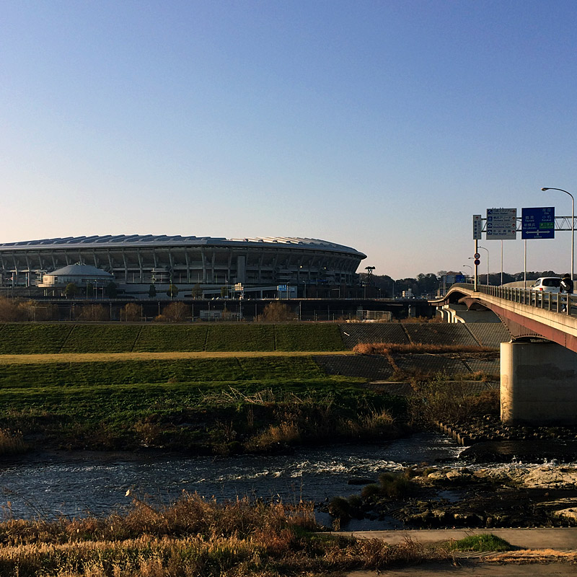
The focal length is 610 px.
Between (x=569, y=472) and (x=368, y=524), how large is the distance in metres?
10.1

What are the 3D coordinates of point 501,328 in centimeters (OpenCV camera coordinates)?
(2330, 438, 6625)

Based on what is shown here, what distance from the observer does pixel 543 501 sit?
20.3 m

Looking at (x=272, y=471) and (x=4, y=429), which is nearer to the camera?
(x=272, y=471)

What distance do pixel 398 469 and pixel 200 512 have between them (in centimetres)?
1185

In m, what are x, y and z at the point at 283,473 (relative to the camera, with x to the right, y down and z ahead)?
(-0.19, 7.67, 25.12)

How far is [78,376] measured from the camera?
45562 millimetres

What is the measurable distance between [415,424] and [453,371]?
17999 mm

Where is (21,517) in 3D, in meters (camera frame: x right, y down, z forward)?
(-8.51, 7.32, 19.36)

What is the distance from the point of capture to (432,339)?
64.6 metres

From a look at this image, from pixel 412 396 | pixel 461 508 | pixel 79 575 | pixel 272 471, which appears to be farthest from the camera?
pixel 412 396

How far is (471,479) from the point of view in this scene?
76.3ft

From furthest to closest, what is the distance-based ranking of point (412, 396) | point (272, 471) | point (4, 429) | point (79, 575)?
1. point (412, 396)
2. point (4, 429)
3. point (272, 471)
4. point (79, 575)

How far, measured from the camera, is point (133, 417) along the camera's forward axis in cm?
3312

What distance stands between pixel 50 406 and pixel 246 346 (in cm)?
2822

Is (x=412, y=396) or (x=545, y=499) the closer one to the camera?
(x=545, y=499)

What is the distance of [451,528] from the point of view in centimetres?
1756

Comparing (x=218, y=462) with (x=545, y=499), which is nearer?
(x=545, y=499)

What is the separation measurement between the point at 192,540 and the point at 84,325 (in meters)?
59.2

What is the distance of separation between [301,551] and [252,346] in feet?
161

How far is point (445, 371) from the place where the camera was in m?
49.3

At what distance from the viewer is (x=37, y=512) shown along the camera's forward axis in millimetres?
20016

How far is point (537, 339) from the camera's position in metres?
34.8
